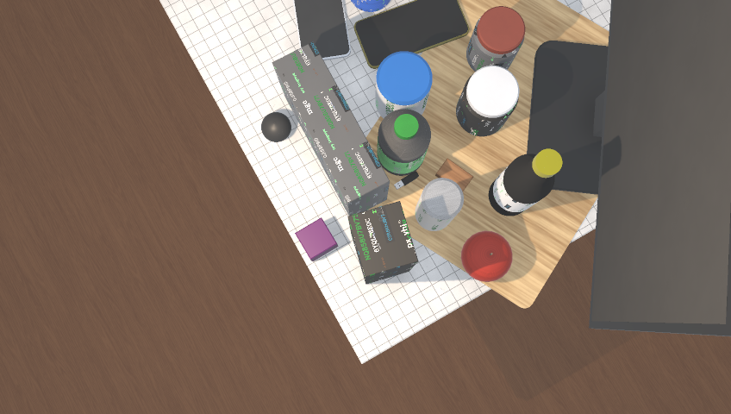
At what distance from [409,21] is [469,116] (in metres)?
0.190

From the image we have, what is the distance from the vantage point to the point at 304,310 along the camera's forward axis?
1.898 m

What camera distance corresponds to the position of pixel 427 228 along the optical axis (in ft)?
3.362

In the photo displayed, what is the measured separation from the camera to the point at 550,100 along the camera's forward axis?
3.474 feet

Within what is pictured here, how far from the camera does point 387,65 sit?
0.963 meters

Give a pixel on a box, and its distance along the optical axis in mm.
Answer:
[332, 129], 912 mm

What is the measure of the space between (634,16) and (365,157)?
369 millimetres

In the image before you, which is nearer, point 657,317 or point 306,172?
point 657,317

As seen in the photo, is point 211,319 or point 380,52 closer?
point 380,52

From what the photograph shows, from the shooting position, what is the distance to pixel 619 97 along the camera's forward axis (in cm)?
91.6

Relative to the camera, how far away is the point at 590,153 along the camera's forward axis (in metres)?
1.047

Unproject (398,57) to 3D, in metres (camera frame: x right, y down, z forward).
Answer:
(0.044, -0.196, 0.965)

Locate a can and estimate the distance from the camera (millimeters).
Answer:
(439, 203), 912 millimeters

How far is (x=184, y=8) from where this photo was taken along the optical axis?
109.3 cm

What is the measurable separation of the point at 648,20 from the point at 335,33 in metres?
0.440

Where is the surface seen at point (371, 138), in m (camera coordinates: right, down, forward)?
(0.009, -0.099, 1.062)

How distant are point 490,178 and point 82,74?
137.2 centimetres

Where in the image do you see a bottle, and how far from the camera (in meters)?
(402, 141), 0.928 meters

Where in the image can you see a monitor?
(648, 159)

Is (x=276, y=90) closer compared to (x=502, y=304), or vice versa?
(x=276, y=90)

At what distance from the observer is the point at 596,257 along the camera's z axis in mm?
935
